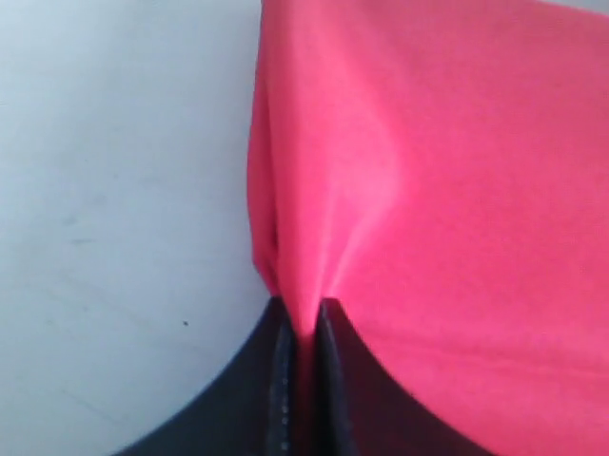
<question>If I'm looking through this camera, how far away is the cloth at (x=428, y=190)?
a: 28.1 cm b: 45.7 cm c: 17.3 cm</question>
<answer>c</answer>
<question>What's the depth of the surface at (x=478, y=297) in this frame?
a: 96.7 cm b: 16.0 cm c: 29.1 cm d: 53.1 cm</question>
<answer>b</answer>
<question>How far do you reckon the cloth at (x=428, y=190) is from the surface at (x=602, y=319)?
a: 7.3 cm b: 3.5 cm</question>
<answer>a</answer>
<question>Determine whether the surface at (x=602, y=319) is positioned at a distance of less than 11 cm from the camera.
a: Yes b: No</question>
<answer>b</answer>
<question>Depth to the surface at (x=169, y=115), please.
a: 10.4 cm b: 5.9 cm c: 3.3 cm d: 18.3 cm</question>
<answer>d</answer>
